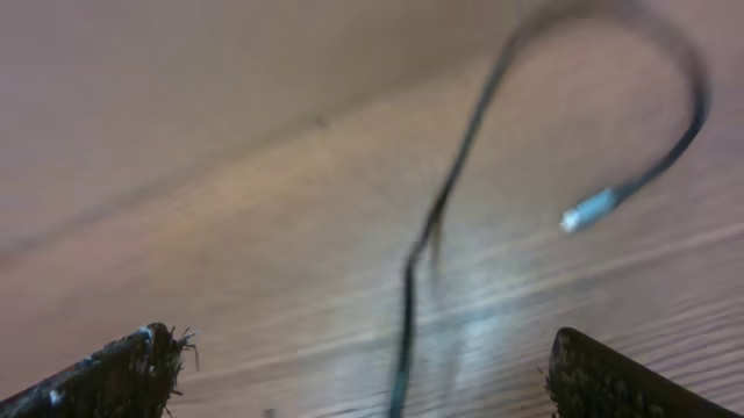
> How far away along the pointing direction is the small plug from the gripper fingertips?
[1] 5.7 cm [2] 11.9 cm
2
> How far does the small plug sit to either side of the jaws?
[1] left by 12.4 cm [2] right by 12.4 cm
2
